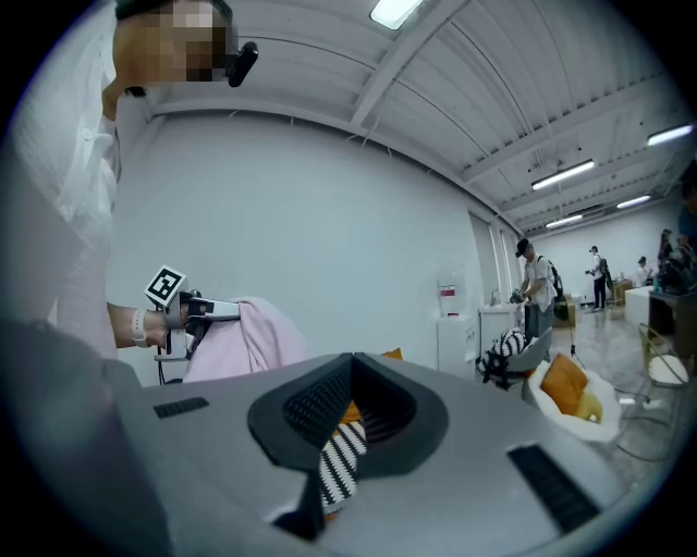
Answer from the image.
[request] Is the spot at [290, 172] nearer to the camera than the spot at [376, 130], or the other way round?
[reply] the spot at [290, 172]
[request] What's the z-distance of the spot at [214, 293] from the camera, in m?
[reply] 0.81 m
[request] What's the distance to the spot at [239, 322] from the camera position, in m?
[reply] 0.25 m
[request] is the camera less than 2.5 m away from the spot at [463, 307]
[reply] yes
